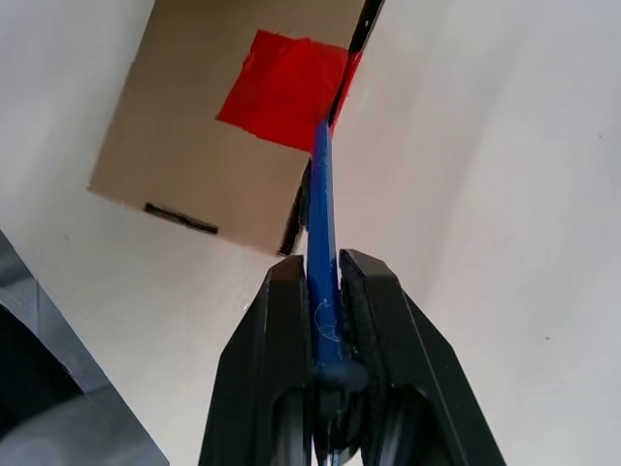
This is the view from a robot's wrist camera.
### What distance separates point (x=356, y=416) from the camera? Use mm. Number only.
63

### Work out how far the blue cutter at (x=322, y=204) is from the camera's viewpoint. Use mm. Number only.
100

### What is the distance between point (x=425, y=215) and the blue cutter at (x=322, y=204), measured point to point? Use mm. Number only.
132

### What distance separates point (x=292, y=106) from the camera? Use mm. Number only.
146

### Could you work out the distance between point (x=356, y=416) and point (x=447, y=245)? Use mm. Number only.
170

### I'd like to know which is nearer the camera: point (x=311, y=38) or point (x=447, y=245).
point (x=311, y=38)

